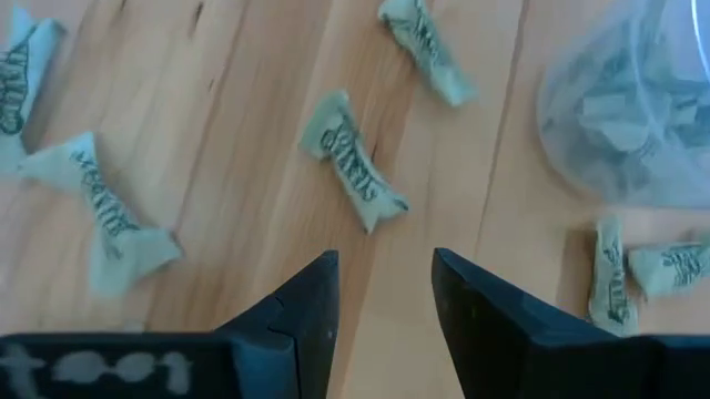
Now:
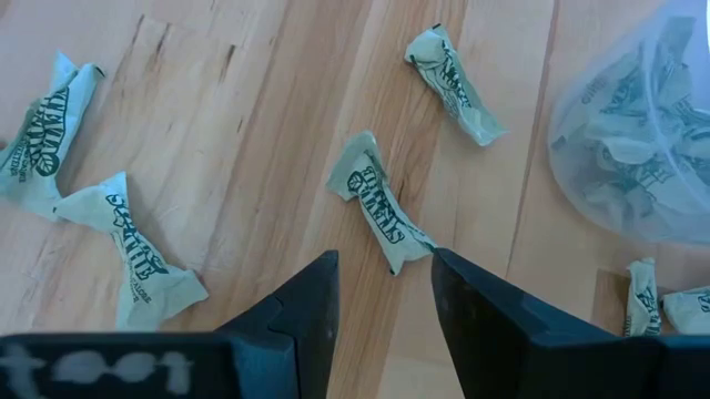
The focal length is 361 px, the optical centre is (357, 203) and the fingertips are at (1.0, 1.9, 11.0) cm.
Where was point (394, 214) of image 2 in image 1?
[367, 172]
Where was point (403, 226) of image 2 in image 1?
[376, 184]
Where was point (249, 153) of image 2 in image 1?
[220, 113]
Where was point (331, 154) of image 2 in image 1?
[304, 113]
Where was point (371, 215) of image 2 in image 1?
[344, 174]
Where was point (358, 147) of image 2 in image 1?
[331, 106]
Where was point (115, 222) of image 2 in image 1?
[84, 179]
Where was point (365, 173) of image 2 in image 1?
[338, 131]
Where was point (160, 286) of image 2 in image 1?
[132, 243]
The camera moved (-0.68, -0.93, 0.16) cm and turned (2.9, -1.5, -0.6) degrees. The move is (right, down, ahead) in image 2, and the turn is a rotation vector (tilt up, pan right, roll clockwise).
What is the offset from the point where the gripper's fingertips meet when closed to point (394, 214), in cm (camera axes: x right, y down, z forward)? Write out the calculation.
Same point in image 1: (367, 172)
Lens distortion: small
Without the rotation = (367, 172) rotated by (-2.9, 1.5, 0.6) degrees = (377, 190)
Shift in y = 190 − 214 = -24 px
Pixels from centre = 190 − 203 = -13 px
Depth = (focal length × move down − pixels from centre × move ahead) / shift = (361 × (-0.93) − (-13) × 0.16) / (-24) = (-335.73 − (-2.08)) / (-24) = -333.65 / (-24) = 13.9 cm
Right of the camera = (x − centre x) × depth / focal length = (394 − 357) × 13.9 / 361 = 1.4 cm
Down from the camera = (y − centre y) × depth / focal length = (214 − 203) × 13.9 / 361 = 0.4 cm
Offset = (right, down, depth) − fingertips = (1.4, 0.4, 13.9) − (1.0, 1.9, 11.0) = (0.4, -1.5, 2.9) cm
Between the fingers? no
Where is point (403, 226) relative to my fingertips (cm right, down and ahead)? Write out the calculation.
Same point in image 1: (376, 184)
Lens distortion: small
Without the rotation = (376, 184) rotated by (-2.9, 1.5, 0.6) degrees = (386, 203)
Shift in y = 203 − 226 = -23 px
Pixels from centre = 203 − 203 = 0 px
Depth = (focal length × move down − pixels from centre × move ahead) / shift = (361 × (-0.93) − 0 × 0.16) / (-23) = (-335.73 − 0) / (-23) = -335.73 / (-23) = 14.6 cm
Right of the camera = (x − centre x) × depth / focal length = (403 − 357) × 14.6 / 361 = 1.9 cm
Down from the camera = (y − centre y) × depth / focal length = (226 − 203) × 14.6 / 361 = 0.9 cm
Offset = (right, down, depth) − fingertips = (1.9, 0.9, 14.6) − (1.0, 1.9, 11.0) = (0.9, -1.0, 3.6) cm
Between the fingers? no
